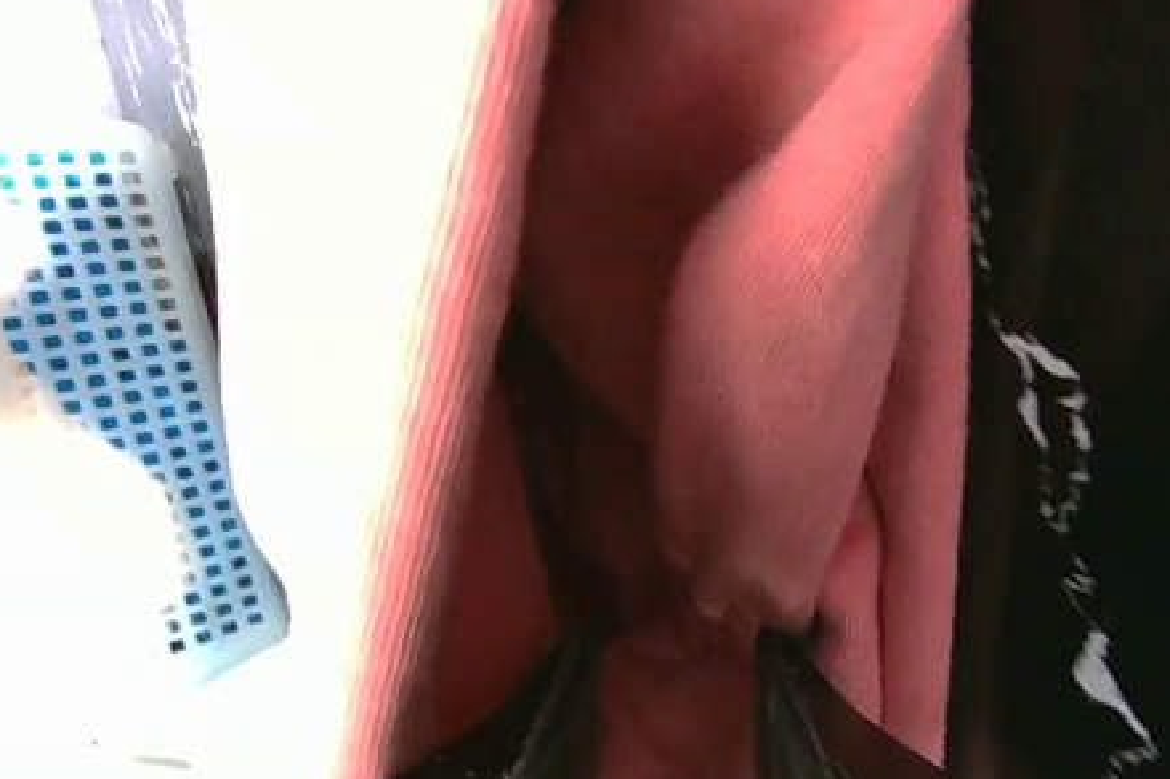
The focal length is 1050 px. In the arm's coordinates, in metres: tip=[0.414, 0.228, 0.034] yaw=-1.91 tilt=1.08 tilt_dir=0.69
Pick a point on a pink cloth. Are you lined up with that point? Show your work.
Pink cloth: at (737, 216)
Where the gripper would land if lowered straight down: (675, 656)
Gap right in the picture ~ 0.019 m
Gap up in the picture ~ 0.063 m
Picture right, in the arm's axes = (cos(yaw), sin(yaw)) = (cos(-1.91), sin(-1.91)) = (-0.333, -0.943)
Picture up, in the arm's axes = (-sin(yaw), cos(yaw)) = (0.943, -0.333)
Move = gap right * picture right + gap up * picture up = 0.019 * (-0.333, -0.943) + 0.063 * (0.943, -0.333) = (0.053, -0.039) m
New position = tip + move = (0.414, 0.228) + (0.053, -0.039) = (0.467, 0.189) m
Length of the move = sqrt(0.053**2 + (-0.039)**2) = 0.066 m
Lined up (within 0.02 m)? 0.066 >= 0.02, so no
